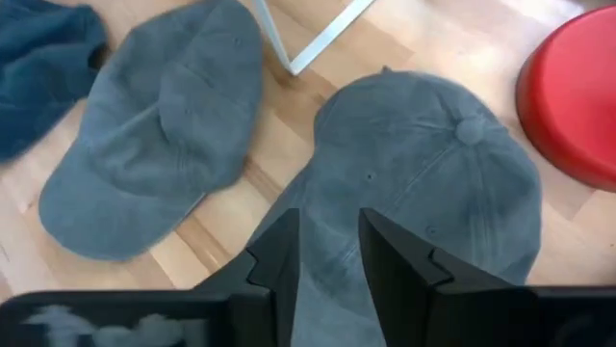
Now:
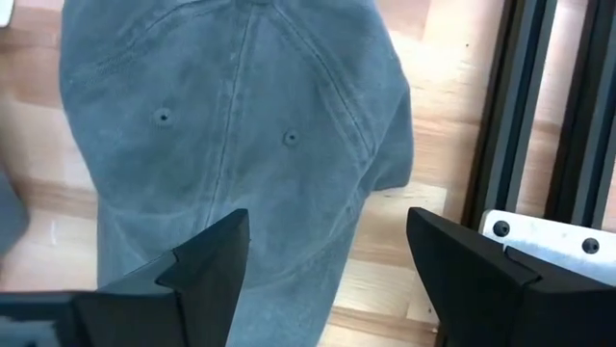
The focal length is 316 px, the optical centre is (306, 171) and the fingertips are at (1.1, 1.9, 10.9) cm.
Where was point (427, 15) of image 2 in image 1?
[582, 206]
